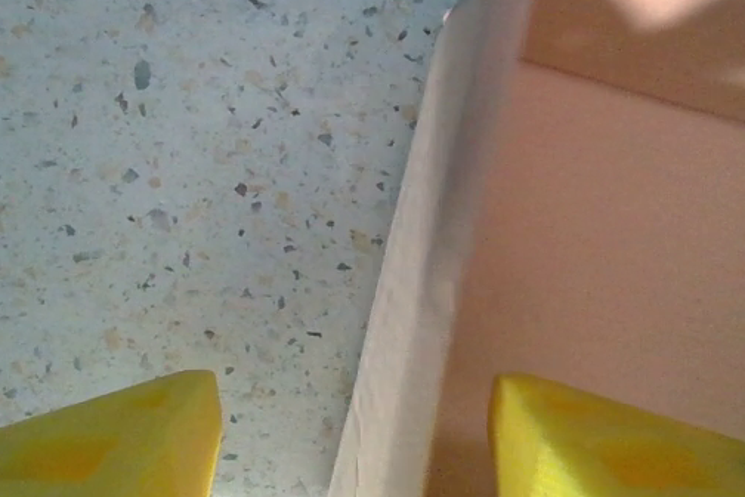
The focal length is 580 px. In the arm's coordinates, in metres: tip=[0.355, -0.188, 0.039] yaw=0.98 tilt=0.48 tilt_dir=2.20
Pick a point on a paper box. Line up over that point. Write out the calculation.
Paper box: at (612, 249)
Spot straight below the gripper: (330, 351)
Offset right in the image ≈ 0.063 m
Offset up in the image ≈ 0.021 m
Image right, in the arm's axes = (cos(yaw), sin(yaw)) = (cos(0.98), sin(0.98)) = (0.557, 0.830)
Image up, in the arm's axes = (-sin(yaw), cos(yaw)) = (-0.830, 0.557)
Move = offset right · image right + offset up · image up = 0.063 · (0.557, 0.830) + 0.021 · (-0.830, 0.557) = (0.018, 0.064) m
Goal = tip + move = (0.355, -0.188) + (0.018, 0.064) = (0.373, -0.124) m
Length of the move = √(0.018² + 0.064²) = 0.066 m
Lined up before the move (within 0.02 m)? 0.066 ≥ 0.02, so no
